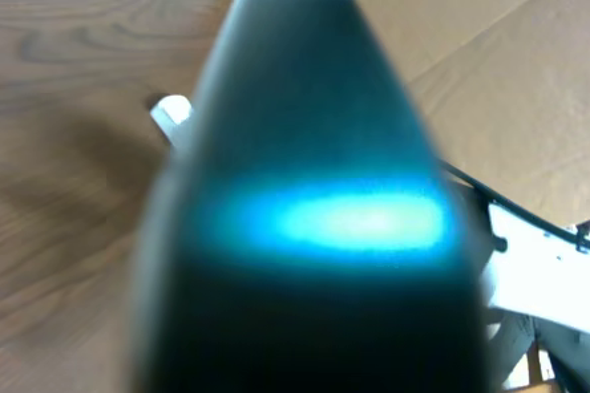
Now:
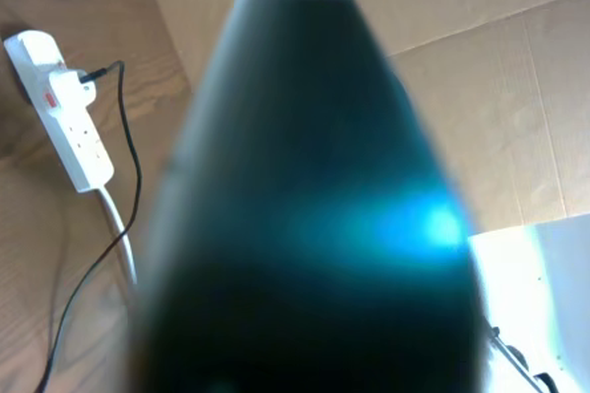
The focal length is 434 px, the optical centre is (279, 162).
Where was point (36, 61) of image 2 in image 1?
[177, 121]
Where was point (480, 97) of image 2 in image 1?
out of view
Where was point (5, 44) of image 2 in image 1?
[152, 113]
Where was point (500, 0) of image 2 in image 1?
out of view
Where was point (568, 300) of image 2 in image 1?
out of view
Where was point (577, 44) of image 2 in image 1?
out of view
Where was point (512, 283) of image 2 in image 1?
out of view
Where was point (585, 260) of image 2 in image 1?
out of view
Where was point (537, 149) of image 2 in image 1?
out of view
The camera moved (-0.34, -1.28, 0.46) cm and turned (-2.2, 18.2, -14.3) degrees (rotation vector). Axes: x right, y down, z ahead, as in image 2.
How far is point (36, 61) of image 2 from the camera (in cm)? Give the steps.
Same point in image 1: (177, 121)
Lens distortion: small
With the camera's turn undone = (177, 121) rotated by (2.2, -18.2, 14.3) degrees = (33, 51)
Shift in y = 51 - 61 = -10 px
Pixels from centre = 51 - 162 = -111 px
Depth = (focal length × move down - pixels from centre × move ahead) / shift = (434 × (-1.28) - (-111) × 0.46) / (-10) = (-555.52 - (-51.06)) / (-10) = -504.46 / (-10) = 50.4 cm
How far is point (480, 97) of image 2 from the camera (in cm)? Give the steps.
Same point in image 1: out of view, so can't triangulate
Estimated depth ≈ 81.3 cm
